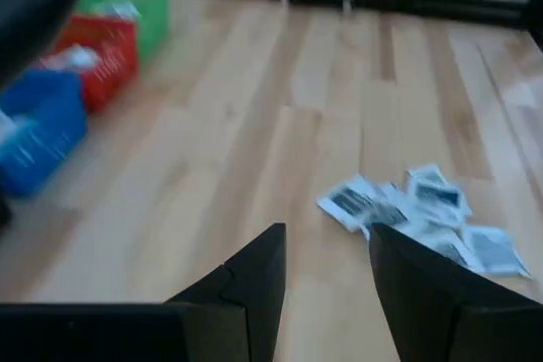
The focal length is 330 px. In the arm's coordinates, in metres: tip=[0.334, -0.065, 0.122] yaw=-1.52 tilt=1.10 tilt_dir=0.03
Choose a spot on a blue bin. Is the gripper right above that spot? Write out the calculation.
Blue bin: pixel (38, 151)
Going straight down, the gripper lands at: (308, 358)
Gap right in the picture ≈ -0.222 m
Gap up in the picture ≈ 0.141 m
Picture right, in the arm's axes = (cos(yaw), sin(yaw)) = (cos(-1.52), sin(-1.52)) = (0.051, -0.999)
Picture up, in the arm's axes = (-sin(yaw), cos(yaw)) = (0.999, 0.051)
Move = gap right × picture right + gap up × picture up = -0.222 × (0.051, -0.999) + 0.141 × (0.999, 0.051) = (0.130, 0.229) m
New position = tip + move = (0.334, -0.065) + (0.130, 0.229) = (0.464, 0.164) m
Distance to move = √(0.130² + 0.229²) = 0.263 m
Lined up (within 0.02 m)? 0.263 ≥ 0.02, so no
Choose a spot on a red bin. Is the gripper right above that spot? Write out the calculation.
Red bin: pixel (106, 34)
Going straight down, the gripper lands at: (308, 358)
Gap right in the picture ≈ -0.234 m
Gap up in the picture ≈ 0.326 m
Picture right, in the arm's axes = (cos(yaw), sin(yaw)) = (cos(-1.52), sin(-1.52)) = (0.051, -0.999)
Picture up, in the arm's axes = (-sin(yaw), cos(yaw)) = (0.999, 0.051)
Move = gap right × picture right + gap up × picture up = -0.234 × (0.051, -0.999) + 0.326 × (0.999, 0.051) = (0.314, 0.250) m
New position = tip + move = (0.334, -0.065) + (0.314, 0.250) = (0.648, 0.185) m
Distance to move = √(0.314² + 0.250²) = 0.401 m
Lined up (within 0.02 m)? 0.401 ≥ 0.02, so no
